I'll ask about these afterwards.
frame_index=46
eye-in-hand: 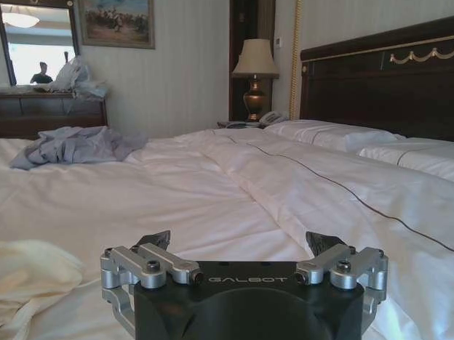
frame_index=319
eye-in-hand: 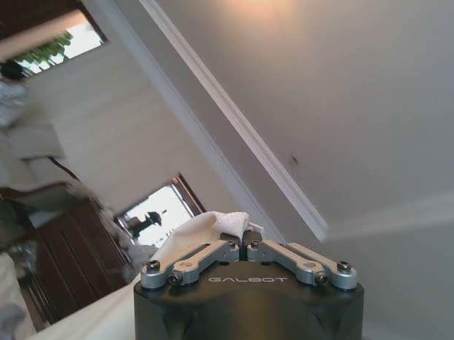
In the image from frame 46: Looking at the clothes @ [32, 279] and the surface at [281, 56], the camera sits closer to the clothes @ [32, 279].
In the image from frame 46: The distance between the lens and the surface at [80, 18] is 3.1 metres.
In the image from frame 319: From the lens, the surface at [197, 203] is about 3.5 metres away.
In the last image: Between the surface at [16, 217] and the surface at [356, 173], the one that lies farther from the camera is the surface at [16, 217].
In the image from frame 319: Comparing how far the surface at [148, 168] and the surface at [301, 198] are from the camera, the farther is the surface at [148, 168].
